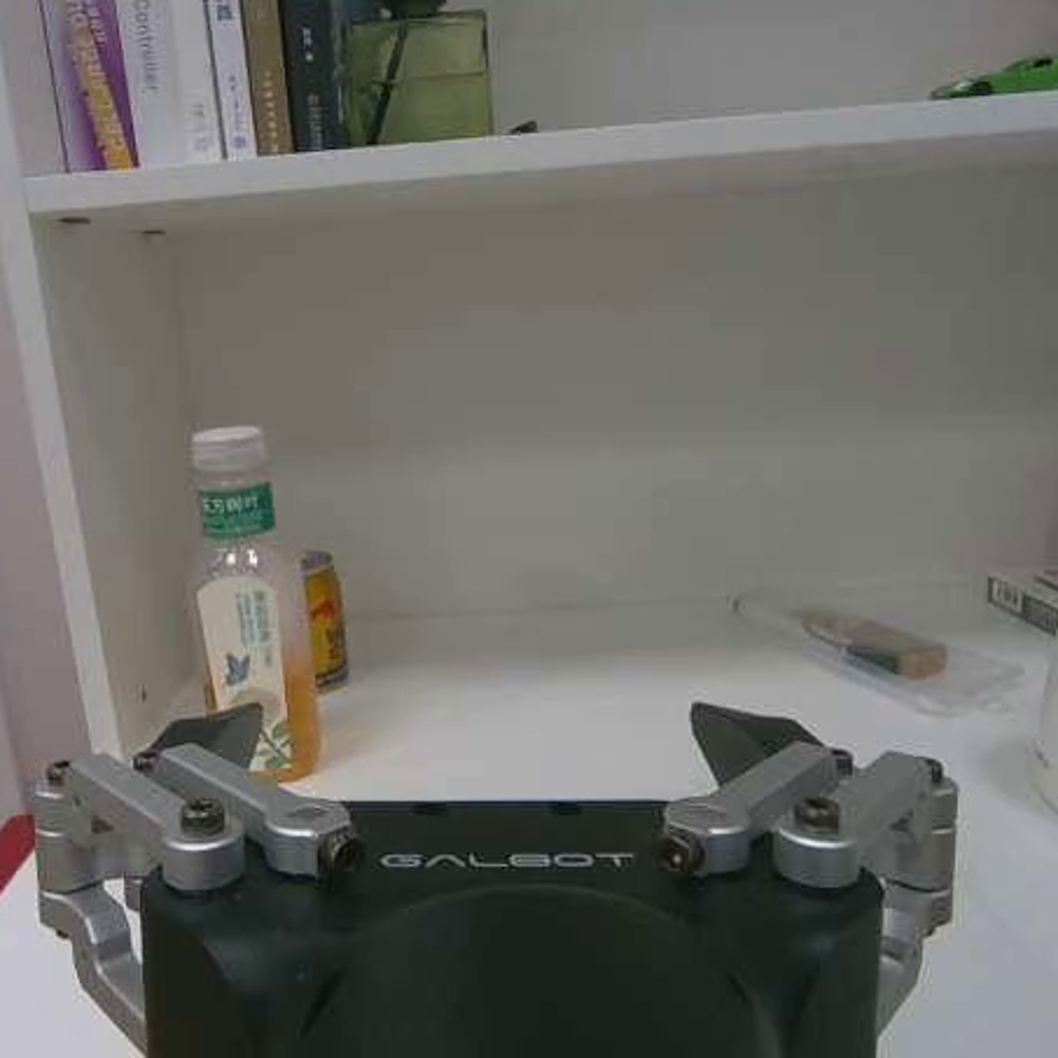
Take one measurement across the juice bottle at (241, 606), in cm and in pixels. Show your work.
Actual span: about 6.0 cm
Opposite edges: (194, 613), (303, 597)
Apparent span = sqrt((303 - 194)^2 + (613 - 597)^2) = 110 px
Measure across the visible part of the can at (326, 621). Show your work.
Actual span: about 9.5 cm
Opposite edges: (318, 551), (335, 685)
Apparent span = sqrt((335 - 318)^2 + (685 - 551)^2) = 135 px
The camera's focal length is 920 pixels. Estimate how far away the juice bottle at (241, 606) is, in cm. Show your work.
Depth = focal length * actual span / apparent span = 920 * 6.0 / 110 = 50.2 cm
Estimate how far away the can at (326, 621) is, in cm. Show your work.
Depth = focal length * actual span / apparent span = 920 * 9.5 / 135 = 64.7 cm
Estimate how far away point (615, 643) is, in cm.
69.5
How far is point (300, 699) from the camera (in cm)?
52.8
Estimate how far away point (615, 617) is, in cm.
74.1
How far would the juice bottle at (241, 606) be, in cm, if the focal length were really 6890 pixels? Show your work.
Depth = focal length * actual span / apparent span = 6890 * 6.0 / 110 = 375.8 cm
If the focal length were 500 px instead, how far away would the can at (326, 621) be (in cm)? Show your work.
Depth = focal length * actual span / apparent span = 500 * 9.5 / 135 = 35.2 cm
